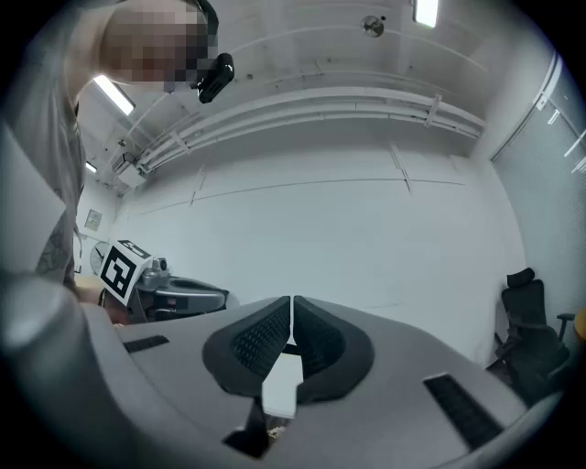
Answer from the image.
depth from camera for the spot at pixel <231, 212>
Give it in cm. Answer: It's about 126.7 cm away.
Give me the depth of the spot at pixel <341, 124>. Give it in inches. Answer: I'd estimate 56.0 in.
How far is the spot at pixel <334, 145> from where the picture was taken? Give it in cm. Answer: 130.9 cm.
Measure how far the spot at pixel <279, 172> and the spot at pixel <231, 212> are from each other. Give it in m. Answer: Straight line: 0.621 m.
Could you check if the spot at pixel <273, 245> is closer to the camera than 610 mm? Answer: No
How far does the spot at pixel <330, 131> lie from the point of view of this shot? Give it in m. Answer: 1.397 m, roughly.
